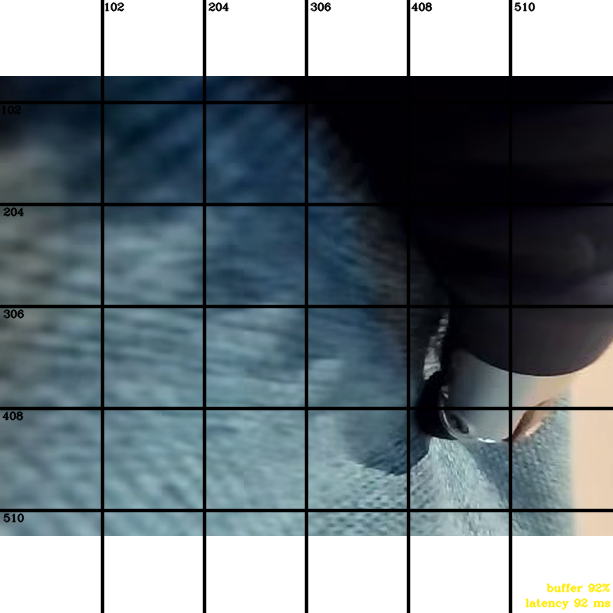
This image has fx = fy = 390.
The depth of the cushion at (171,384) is 6.8 centimetres.
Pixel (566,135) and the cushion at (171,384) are 7.3 centimetres apart.
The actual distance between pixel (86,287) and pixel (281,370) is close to 3.8 centimetres.
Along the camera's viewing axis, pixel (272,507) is 8.6 centimetres out.
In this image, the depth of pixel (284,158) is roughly 7.8 centimetres.
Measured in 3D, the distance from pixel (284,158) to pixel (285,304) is 2.9 centimetres.
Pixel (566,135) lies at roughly 5.4 centimetres from the camera.
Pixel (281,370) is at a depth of 8.2 centimetres.
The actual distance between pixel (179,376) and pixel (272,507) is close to 4.0 centimetres.
